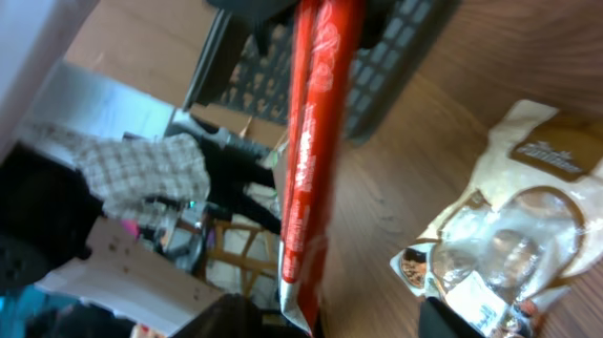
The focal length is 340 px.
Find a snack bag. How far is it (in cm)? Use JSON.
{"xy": [570, 182], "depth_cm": 25.4}
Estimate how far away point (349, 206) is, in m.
0.56
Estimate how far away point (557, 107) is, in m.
0.31
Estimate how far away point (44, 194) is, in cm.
27.2
